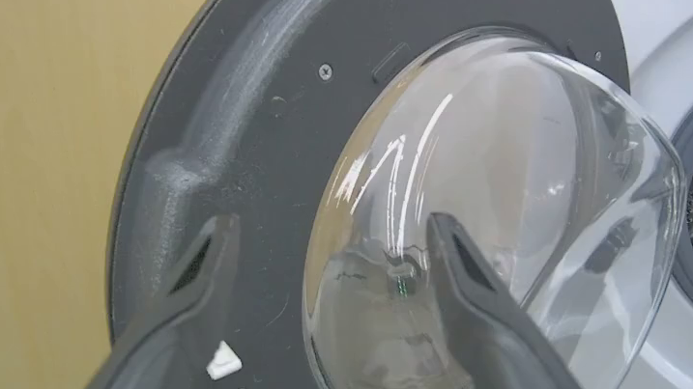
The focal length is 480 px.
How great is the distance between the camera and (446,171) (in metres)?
0.255

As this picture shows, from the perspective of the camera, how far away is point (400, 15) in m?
0.263

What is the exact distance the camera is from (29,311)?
659 millimetres

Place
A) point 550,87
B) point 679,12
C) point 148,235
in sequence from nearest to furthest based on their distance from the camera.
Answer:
point 148,235 < point 550,87 < point 679,12

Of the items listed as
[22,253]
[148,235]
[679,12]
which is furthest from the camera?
[22,253]

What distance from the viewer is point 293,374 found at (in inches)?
10.95

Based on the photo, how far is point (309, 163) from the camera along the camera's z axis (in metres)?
0.251

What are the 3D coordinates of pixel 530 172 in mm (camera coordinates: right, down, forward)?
(106, -12, 277)

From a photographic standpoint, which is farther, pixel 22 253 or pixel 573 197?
pixel 22 253

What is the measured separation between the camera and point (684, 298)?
0.515 meters

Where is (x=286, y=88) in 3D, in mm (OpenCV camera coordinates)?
(-30, -52, 233)

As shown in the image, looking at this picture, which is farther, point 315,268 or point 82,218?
point 82,218

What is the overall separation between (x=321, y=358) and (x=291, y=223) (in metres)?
0.086

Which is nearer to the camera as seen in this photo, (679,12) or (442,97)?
(442,97)

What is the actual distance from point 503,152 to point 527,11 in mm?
119

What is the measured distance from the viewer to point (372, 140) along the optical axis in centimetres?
25.6

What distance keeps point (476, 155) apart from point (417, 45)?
0.073 m

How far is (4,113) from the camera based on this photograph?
581mm

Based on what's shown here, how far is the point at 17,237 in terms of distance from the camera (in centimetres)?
62.5

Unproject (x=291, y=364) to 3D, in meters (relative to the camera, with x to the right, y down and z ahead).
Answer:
(-0.033, 0.100, 0.275)

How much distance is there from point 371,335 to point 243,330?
6.8 centimetres

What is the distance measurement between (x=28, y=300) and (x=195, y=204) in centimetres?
59.7

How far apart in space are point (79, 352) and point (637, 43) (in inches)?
34.03
